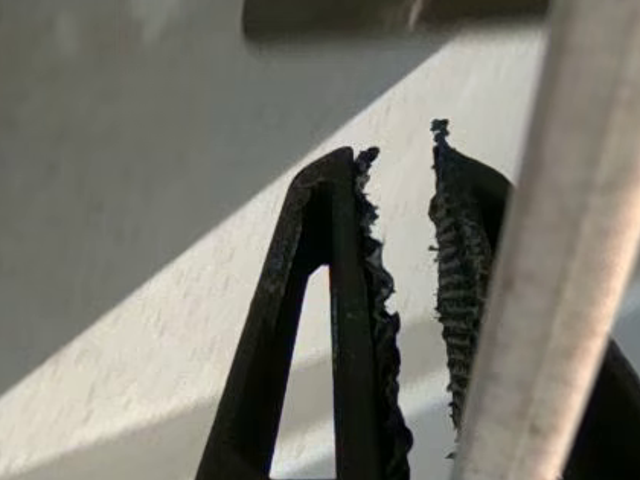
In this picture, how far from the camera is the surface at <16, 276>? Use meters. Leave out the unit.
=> 0.330
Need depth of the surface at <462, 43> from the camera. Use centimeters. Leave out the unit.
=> 45.1
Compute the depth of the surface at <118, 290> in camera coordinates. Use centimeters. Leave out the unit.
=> 36.5
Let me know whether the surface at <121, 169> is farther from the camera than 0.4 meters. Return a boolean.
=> False
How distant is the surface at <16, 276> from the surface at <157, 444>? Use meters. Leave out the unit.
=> 0.106
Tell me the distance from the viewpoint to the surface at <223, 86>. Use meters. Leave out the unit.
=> 0.358
